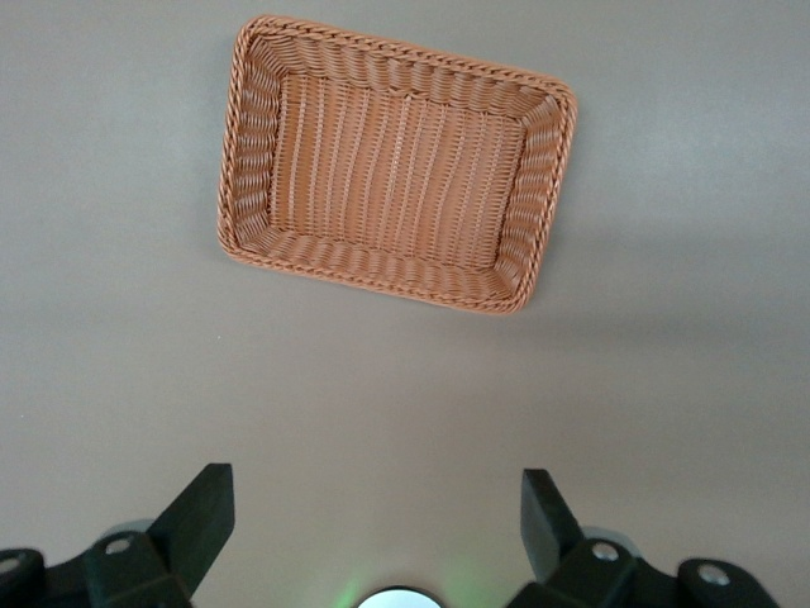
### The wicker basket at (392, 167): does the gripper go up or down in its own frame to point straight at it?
Go up.

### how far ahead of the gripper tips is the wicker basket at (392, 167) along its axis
Roughly 16.1 inches ahead of the tips.

